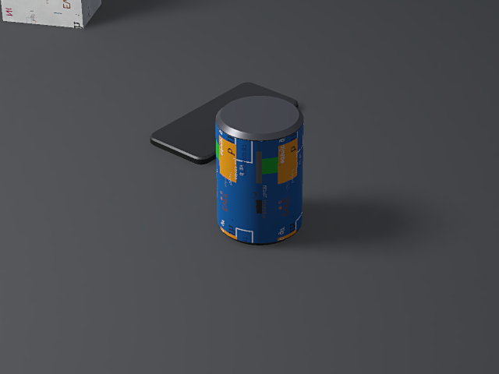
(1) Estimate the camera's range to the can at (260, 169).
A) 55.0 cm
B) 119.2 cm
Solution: B) 119.2 cm
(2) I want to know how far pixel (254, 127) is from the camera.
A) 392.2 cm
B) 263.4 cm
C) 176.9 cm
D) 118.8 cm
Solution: D) 118.8 cm
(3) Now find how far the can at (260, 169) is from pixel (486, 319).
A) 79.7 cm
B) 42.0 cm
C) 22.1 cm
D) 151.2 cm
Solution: C) 22.1 cm
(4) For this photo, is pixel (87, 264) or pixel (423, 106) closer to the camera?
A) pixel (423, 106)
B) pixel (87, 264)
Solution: B) pixel (87, 264)
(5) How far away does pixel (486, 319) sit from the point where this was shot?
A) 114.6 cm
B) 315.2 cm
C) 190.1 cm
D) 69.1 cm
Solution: A) 114.6 cm
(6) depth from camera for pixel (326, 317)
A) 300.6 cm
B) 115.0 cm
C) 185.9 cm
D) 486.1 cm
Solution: B) 115.0 cm
